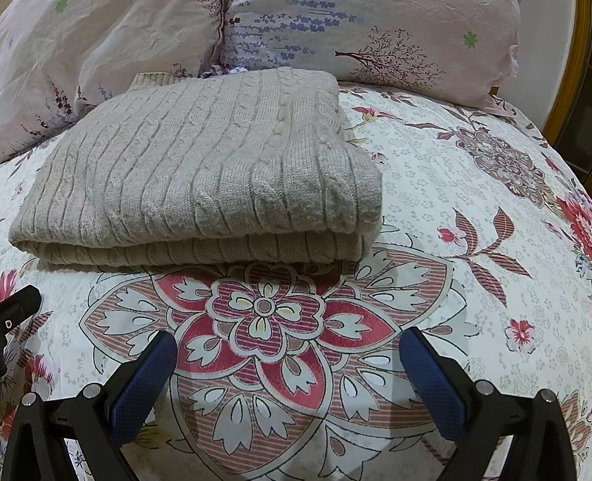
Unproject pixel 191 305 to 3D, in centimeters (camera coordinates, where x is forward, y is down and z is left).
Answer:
(11.8, 3.0, 4.9)

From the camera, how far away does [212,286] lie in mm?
125

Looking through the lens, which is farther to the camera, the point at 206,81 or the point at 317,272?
the point at 206,81

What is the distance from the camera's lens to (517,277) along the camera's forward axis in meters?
0.12

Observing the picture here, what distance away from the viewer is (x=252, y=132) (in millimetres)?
124

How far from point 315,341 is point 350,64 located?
0.28 m

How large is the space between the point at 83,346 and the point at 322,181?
0.14 m

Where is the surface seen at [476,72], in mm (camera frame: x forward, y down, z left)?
(239, -227, -238)

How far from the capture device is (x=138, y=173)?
0.11 meters

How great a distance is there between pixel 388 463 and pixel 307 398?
0.04m

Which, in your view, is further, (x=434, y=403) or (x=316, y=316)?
(x=316, y=316)

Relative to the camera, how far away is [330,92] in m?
0.15

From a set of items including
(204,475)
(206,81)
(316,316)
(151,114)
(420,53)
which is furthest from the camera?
(420,53)

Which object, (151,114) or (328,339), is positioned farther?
(151,114)

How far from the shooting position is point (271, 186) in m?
0.10

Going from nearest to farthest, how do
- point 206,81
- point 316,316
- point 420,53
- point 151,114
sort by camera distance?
point 316,316 < point 151,114 < point 206,81 < point 420,53

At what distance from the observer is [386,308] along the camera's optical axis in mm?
117

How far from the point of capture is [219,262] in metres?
0.13

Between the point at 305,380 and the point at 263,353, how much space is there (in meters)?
0.02

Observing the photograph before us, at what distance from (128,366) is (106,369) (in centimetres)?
3.7

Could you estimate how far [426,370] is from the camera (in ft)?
0.27

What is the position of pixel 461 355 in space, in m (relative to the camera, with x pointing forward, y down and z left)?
(0.098, 0.051, -0.078)

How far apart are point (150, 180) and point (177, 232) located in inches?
1.13
